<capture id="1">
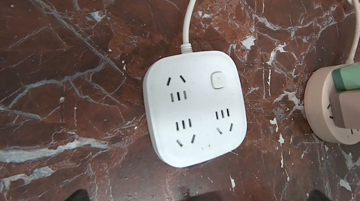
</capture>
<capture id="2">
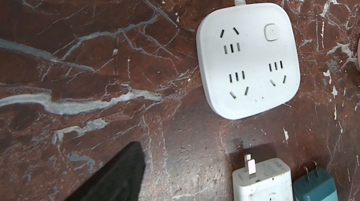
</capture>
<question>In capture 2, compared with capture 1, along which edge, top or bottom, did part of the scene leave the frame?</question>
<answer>top</answer>
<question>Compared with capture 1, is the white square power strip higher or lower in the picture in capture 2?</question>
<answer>higher</answer>
